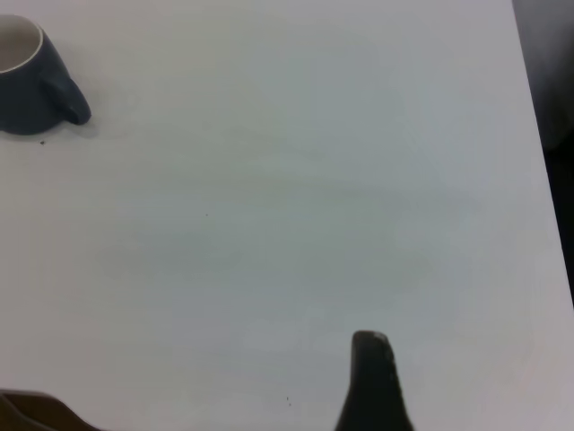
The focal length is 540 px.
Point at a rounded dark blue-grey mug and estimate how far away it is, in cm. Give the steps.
Pixel: (27, 85)
Opposite edges: (45, 32), (45, 130)
Apparent size = 130 - 32 = 98 px
Real size ≈ 9.5 cm
Depth = focal length * real size / apparent size = 540 * 9.5 / 98 = 52.3 cm
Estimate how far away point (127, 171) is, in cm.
53.7
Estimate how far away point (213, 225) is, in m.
0.513
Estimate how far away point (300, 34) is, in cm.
63.1
